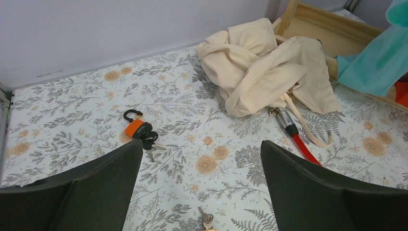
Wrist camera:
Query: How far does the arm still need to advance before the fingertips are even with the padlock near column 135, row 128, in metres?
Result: 0.183 m.
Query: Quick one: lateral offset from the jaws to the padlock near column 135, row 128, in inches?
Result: Left: 5.8 in.
